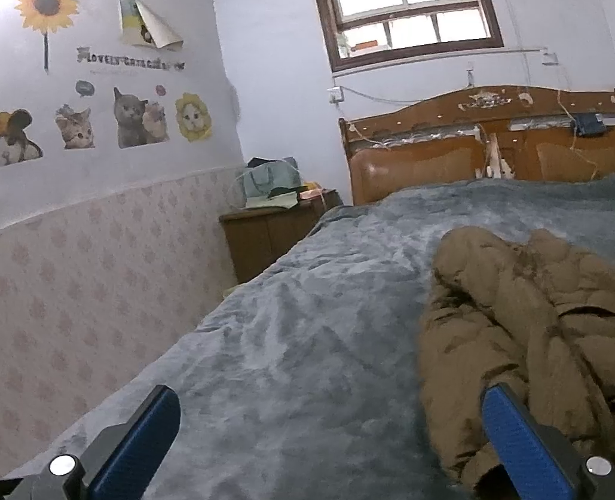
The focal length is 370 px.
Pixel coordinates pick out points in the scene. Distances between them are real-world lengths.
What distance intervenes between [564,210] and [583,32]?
1.429m

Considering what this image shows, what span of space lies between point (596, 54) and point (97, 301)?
117.51 inches

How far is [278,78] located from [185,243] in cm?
126.4

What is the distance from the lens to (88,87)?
1382 millimetres

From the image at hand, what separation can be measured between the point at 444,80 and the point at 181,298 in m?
1.940

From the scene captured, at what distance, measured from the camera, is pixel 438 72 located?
192.8 centimetres

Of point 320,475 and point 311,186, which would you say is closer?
point 320,475

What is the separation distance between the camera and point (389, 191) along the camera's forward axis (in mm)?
2019

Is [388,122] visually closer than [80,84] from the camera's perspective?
No

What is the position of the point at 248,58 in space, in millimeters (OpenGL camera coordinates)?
(-428, 1365, -2351)

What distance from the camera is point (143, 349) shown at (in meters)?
1.594

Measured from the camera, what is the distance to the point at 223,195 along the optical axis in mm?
2334

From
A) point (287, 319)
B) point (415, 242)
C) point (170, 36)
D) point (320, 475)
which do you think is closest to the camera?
point (320, 475)

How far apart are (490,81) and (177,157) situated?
6.049 ft

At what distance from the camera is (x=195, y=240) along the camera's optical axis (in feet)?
6.719

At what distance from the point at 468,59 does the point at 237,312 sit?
1977 millimetres

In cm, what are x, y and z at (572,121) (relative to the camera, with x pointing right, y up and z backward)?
(146.9, 78.1, -160.9)

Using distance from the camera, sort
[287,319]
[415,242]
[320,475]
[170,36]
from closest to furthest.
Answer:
1. [320,475]
2. [287,319]
3. [415,242]
4. [170,36]

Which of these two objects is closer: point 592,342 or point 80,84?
point 592,342

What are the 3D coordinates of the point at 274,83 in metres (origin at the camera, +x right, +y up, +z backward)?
(-0.232, 1.139, -2.337)

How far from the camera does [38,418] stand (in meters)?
1.021

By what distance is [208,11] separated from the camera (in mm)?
2248

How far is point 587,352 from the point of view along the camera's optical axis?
1.077 feet
